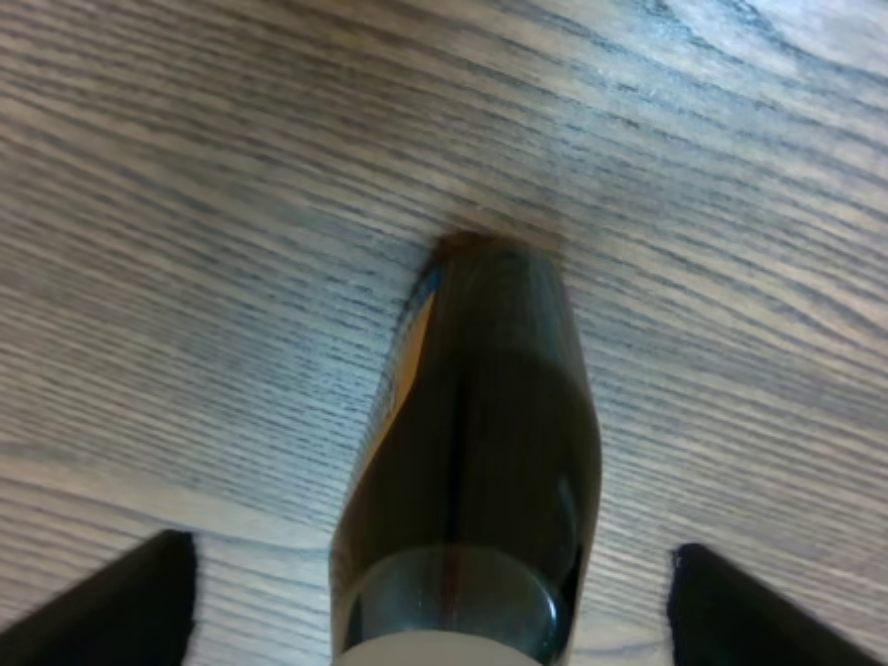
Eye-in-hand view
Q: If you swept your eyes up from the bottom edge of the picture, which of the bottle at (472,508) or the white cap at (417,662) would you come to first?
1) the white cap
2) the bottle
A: 1
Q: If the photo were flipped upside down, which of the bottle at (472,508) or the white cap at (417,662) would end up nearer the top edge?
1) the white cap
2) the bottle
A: 1
